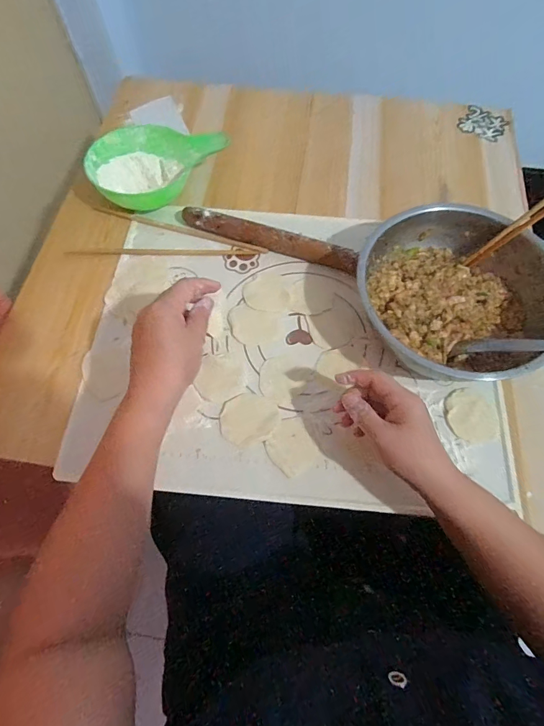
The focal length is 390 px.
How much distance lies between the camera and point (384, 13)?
30.39 inches

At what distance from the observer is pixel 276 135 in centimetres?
63.5

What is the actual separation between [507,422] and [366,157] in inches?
17.91

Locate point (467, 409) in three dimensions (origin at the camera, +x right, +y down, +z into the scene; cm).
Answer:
(22.9, 5.4, 45.6)

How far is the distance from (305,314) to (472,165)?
39.9 centimetres

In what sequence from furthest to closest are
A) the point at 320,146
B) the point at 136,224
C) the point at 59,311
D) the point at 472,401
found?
the point at 320,146, the point at 136,224, the point at 59,311, the point at 472,401

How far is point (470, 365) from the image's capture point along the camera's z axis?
1.502 ft

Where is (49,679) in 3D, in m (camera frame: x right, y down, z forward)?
(-0.148, 0.211, 0.260)

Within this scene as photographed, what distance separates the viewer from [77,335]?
19.65 inches

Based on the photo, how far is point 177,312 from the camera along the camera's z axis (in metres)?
0.346

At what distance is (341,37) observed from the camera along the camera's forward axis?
2.815 feet

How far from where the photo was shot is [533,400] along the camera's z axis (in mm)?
463

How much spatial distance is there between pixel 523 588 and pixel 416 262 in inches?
14.49

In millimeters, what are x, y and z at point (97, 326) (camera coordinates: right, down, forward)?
(-225, -48, 504)

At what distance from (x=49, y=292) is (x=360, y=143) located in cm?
53.0

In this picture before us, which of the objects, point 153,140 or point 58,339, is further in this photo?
point 153,140

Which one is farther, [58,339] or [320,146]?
[320,146]

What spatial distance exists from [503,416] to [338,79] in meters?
0.889

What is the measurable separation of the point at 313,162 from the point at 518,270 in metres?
0.347

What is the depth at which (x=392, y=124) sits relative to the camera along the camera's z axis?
0.663m

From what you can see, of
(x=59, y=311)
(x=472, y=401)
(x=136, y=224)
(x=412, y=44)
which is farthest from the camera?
(x=412, y=44)

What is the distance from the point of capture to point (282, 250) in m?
0.537
